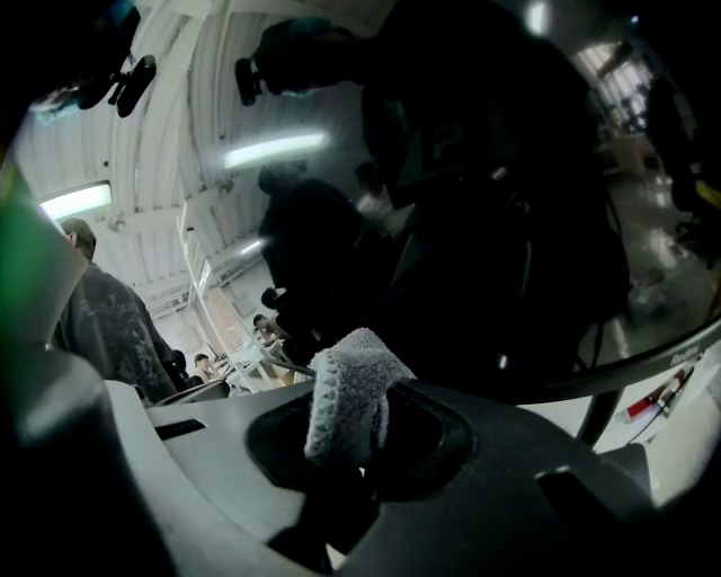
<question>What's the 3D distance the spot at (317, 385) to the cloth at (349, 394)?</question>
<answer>16 millimeters.</answer>
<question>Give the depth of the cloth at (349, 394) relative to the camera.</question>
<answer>71 millimeters.</answer>
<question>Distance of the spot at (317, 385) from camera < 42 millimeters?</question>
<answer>No.</answer>
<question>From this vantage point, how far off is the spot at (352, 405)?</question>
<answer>69 millimeters.</answer>
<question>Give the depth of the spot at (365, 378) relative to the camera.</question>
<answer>79 millimeters.</answer>
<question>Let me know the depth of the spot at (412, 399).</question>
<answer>71 millimeters.</answer>
